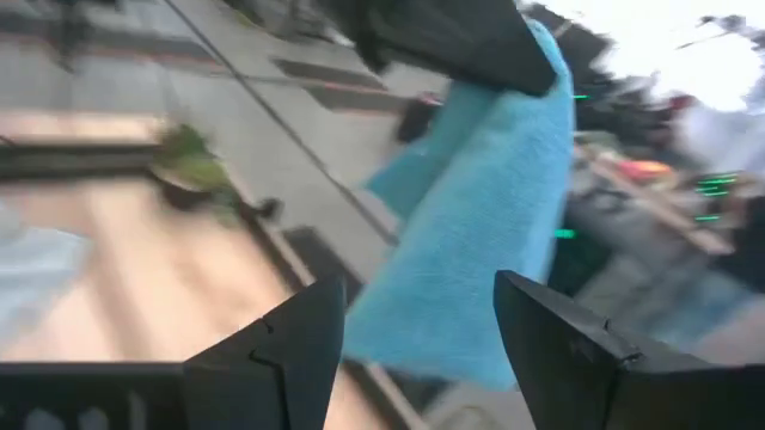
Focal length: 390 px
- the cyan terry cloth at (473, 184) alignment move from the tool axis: right: 1.1 inches; up: 0.4 inches
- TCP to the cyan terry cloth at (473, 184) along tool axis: 2.4 inches
